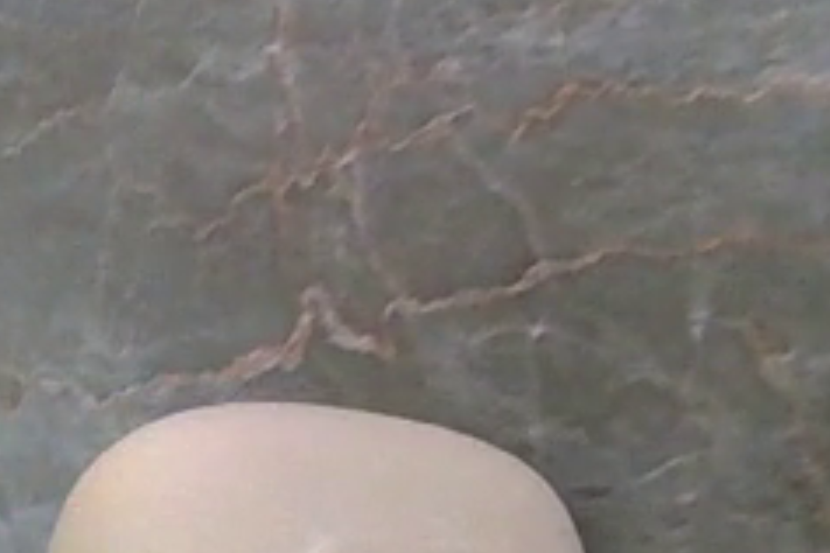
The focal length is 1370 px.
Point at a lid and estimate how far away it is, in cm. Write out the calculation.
Location: (250, 491)
Endpoints: (69, 500), (576, 535)
Span in pixels = sqrt((576 - 69)**2 + (535 - 500)**2) = 508 px
Real span ~ 3.9 cm
Depth = focal length * real span / span in pixels = 1370 * 3.9 / 508 = 10.5 cm
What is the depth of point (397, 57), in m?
0.139
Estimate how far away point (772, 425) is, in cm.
10.8
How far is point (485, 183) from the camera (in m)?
0.130
